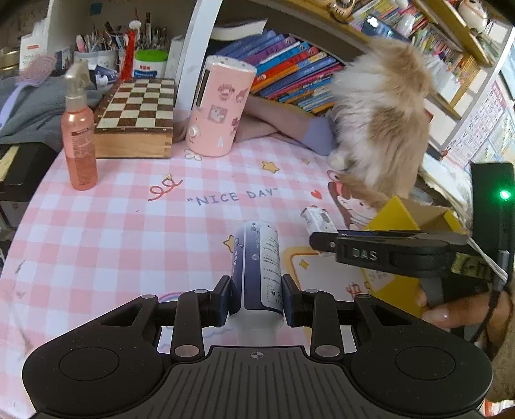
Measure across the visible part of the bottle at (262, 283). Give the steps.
Actual span ≈ 2.7 cm
Edges: (233, 283), (280, 283)
Span in pixels = 280 - 233 = 47 px
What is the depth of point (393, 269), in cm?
13.3
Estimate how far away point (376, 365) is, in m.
0.050
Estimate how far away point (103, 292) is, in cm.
20.2
